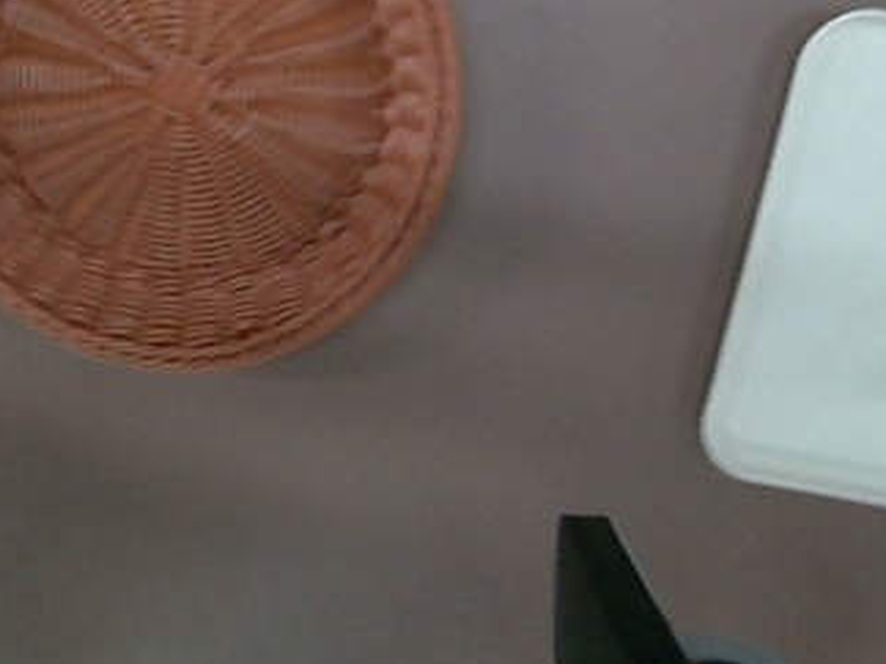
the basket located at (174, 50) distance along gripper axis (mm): 426
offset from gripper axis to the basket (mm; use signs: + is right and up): -70, 58
